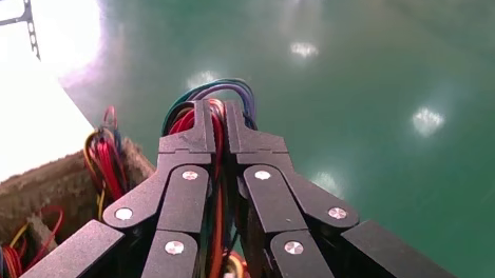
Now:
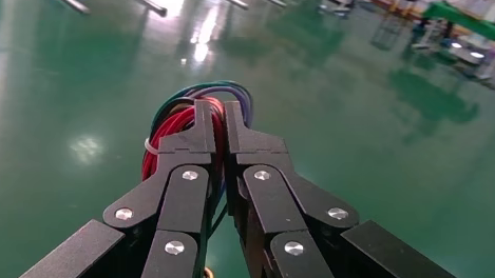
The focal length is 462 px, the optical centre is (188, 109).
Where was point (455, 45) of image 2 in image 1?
out of view
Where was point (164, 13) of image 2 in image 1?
out of view
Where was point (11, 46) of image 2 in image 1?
out of view
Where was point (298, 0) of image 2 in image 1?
out of view
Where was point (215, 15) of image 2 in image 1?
out of view
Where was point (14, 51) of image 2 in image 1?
out of view
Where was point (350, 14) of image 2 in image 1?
out of view
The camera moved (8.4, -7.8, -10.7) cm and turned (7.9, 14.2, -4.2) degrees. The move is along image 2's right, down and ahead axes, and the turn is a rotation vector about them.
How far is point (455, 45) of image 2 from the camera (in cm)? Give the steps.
In image 1: out of view, so can't triangulate
Estimated depth ≈ 658.3 cm
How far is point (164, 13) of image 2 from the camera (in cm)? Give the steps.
In image 1: out of view, so can't triangulate
Estimated depth ≈ 436.1 cm
